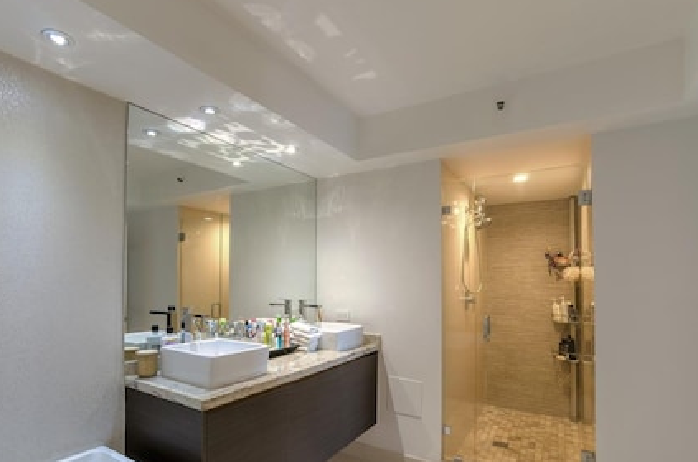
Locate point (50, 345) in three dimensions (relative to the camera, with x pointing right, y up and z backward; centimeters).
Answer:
(-128, -49, -148)

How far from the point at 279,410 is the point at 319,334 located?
2.63ft

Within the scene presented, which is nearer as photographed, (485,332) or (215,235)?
(215,235)

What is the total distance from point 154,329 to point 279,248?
1277 millimetres

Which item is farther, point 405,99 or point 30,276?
point 405,99

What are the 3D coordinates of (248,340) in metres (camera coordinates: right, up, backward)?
(-0.68, -0.74, -2.44)

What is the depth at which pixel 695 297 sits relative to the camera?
86.6 inches

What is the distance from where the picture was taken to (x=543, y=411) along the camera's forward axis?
11.8ft

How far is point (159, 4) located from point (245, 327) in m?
1.84

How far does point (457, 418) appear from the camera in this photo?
2.96m

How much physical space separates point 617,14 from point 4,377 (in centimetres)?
302

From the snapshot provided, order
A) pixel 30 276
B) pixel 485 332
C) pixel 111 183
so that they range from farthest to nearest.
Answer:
pixel 485 332 > pixel 111 183 > pixel 30 276

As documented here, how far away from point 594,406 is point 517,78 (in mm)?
1981

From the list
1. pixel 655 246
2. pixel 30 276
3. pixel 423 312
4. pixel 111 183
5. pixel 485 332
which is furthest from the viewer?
pixel 485 332

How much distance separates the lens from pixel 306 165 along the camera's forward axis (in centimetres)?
301

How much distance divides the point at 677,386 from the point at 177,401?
2.55m

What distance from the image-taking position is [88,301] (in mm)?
1645

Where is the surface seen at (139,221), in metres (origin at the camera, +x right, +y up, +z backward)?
(-1.11, 0.04, -1.93)

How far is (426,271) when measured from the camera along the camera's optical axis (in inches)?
112

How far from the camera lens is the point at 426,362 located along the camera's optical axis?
9.15 feet

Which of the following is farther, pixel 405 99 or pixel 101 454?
pixel 405 99

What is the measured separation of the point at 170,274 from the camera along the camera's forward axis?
2162 mm

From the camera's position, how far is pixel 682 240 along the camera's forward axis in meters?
2.26
